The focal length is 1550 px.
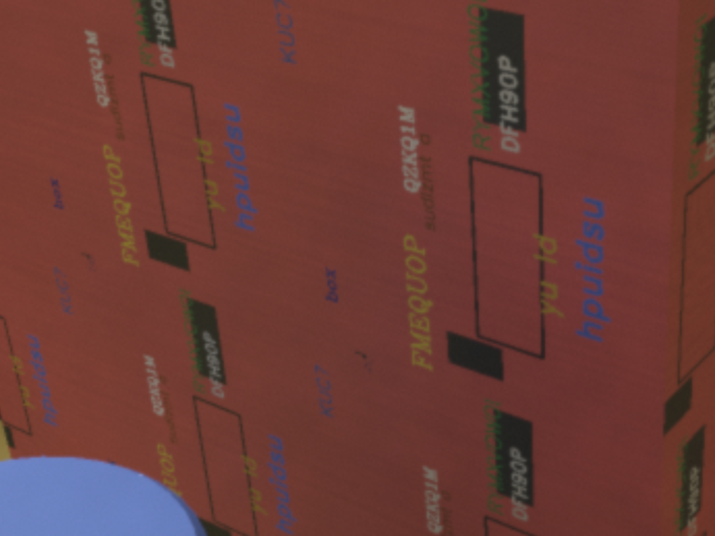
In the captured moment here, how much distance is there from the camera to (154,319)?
0.384m

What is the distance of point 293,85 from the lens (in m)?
0.317

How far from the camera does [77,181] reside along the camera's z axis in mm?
378

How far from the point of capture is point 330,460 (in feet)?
1.199

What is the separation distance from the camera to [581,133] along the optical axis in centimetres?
27.7

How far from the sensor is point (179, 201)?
357 millimetres

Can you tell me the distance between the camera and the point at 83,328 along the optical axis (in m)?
0.406

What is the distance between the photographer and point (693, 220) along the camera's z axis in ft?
0.922

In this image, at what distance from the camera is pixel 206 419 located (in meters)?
0.390

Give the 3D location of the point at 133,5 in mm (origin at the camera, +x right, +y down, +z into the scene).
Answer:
(-48, -57, 336)
